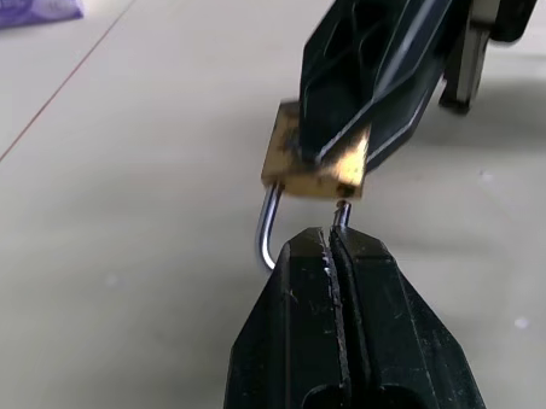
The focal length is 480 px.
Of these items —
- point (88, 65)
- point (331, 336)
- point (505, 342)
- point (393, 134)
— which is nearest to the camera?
point (331, 336)

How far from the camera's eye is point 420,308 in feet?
0.228

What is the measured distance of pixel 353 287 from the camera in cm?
7.1

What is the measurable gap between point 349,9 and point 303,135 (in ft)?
0.103

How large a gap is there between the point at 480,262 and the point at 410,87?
13.9 centimetres

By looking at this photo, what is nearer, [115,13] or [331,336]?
[331,336]

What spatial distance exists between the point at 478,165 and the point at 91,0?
370 millimetres

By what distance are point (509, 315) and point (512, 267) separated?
2.7cm

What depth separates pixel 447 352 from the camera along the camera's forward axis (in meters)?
0.064

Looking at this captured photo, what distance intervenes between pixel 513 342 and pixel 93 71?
31.8 centimetres

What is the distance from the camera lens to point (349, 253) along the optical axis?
79 millimetres

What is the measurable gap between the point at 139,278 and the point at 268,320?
15.9 centimetres

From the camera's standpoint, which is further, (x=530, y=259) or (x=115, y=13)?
(x=115, y=13)

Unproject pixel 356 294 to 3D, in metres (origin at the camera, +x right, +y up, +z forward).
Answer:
(0.012, -0.013, 0.069)

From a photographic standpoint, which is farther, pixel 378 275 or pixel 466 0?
pixel 466 0

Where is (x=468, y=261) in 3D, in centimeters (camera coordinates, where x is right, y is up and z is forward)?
(9.0, -2.6, 21.8)

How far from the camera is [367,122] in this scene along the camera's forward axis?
10.3 cm

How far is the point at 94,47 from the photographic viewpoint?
0.377 metres

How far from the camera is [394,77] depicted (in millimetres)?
102

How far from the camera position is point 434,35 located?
109 mm

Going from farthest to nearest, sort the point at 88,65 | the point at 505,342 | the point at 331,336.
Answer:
the point at 88,65 → the point at 505,342 → the point at 331,336

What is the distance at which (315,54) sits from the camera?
106 mm

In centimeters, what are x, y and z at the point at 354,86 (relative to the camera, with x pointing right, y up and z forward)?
(1.7, 2.5, 10.2)
